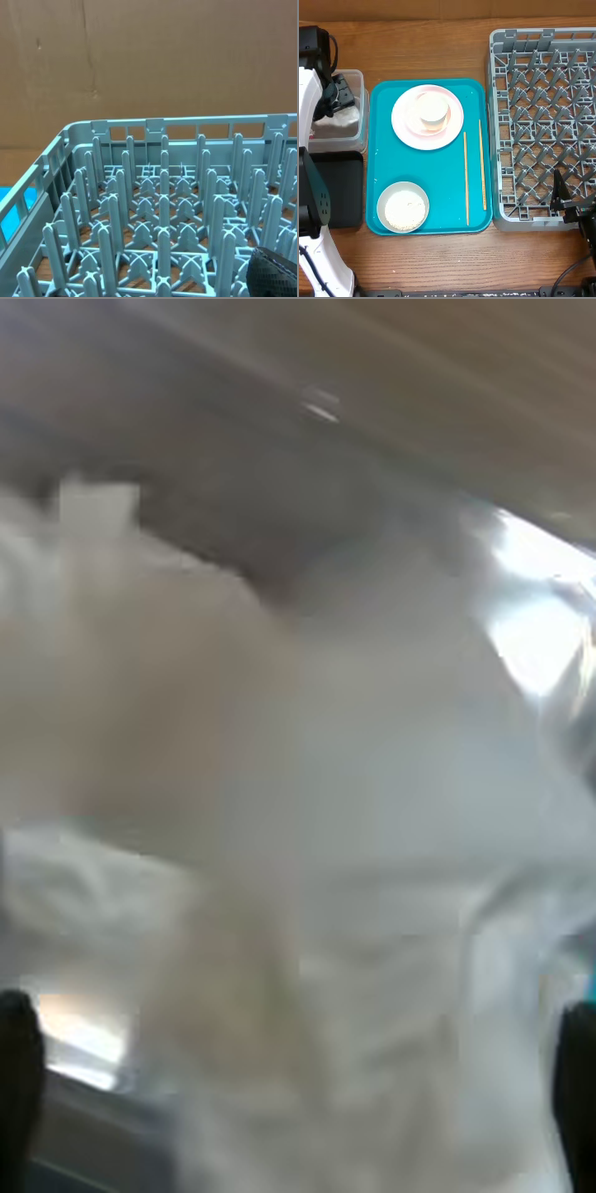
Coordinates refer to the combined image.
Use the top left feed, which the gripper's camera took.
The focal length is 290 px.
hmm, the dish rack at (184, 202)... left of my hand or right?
Right.
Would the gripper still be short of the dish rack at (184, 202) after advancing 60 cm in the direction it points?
No.
